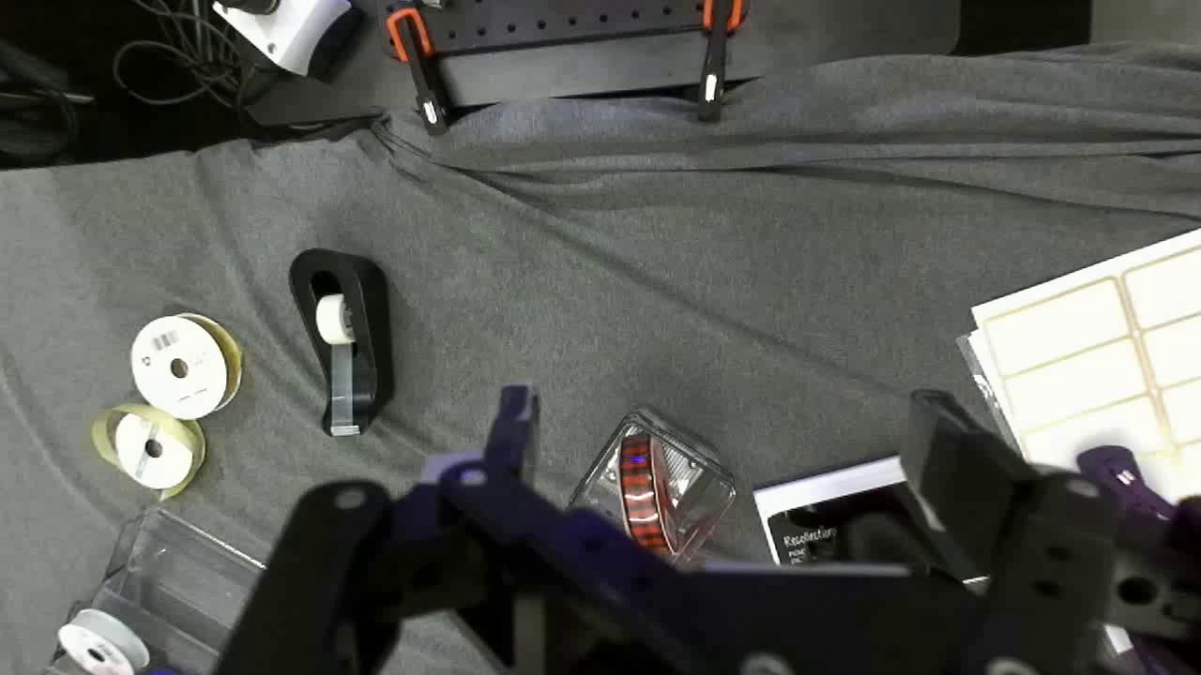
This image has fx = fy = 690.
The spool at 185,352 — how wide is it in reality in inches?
About 4.3in.
